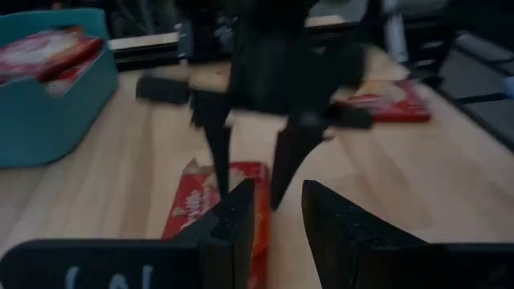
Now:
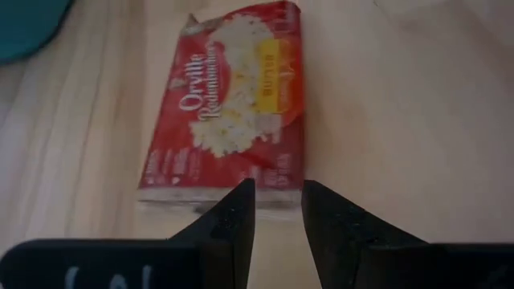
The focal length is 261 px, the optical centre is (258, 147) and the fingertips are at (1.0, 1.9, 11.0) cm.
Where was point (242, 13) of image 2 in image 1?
[230, 166]
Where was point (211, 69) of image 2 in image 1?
[206, 205]
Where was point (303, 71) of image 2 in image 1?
[269, 214]
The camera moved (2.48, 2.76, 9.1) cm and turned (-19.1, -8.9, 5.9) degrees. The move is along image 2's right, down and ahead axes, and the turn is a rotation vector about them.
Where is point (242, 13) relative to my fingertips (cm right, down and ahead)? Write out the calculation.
Match in image 1: (230, 166)
Lens distortion: small
With the camera's turn undone = (230, 166) rotated by (19.1, 8.9, -5.9) degrees = (268, 78)
Disparity in y = 78 - 13 = 65 px
Pixels from centre = 78 - 147 = -69 px
Depth = (focal length × move down - pixels from centre × move ahead) / disparity = (261 × 2.76 - (-69) × 9.1) / 65 = (720.36 - (-627.9)) / 65 = 1348.26 / 65 = 20.7 cm
Right of the camera = (x - centre x) × depth / focal length = (242 - 258) × 20.7 / 261 = -1.3 cm
Down from the camera = (y - centre y) × depth / focal length = (13 - 147) × 20.7 / 261 = -10.6 cm
From the fingertips = (right, down, depth) - fingertips = (-1.3, -10.6, 20.7) - (1.0, 1.9, 11.0) = (-2.3, -12.5, 9.7) cm
Between the fingers? no
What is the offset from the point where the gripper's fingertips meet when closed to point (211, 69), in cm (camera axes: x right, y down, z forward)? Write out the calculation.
Match in image 1: (206, 205)
Lens distortion: small
With the camera's turn undone = (206, 205) rotated by (19.1, 8.9, -5.9) degrees = (250, 119)
Disparity in y = 119 - 69 = 50 px
Pixels from centre = 119 - 147 = -28 px
Depth = (focal length × move down - pixels from centre × move ahead) / disparity = (261 × 2.76 - (-28) × 9.1) / 50 = (720.36 - (-254.8)) / 50 = 975.16 / 50 = 19.5 cm
Right of the camera = (x - centre x) × depth / focal length = (211 - 258) × 19.5 / 261 = -3.5 cm
Down from the camera = (y - centre y) × depth / focal length = (69 - 147) × 19.5 / 261 = -5.8 cm
From the fingertips = (right, down, depth) - fingertips = (-3.5, -5.8, 19.5) - (1.0, 1.9, 11.0) = (-4.5, -7.7, 8.5) cm
Between the fingers? no
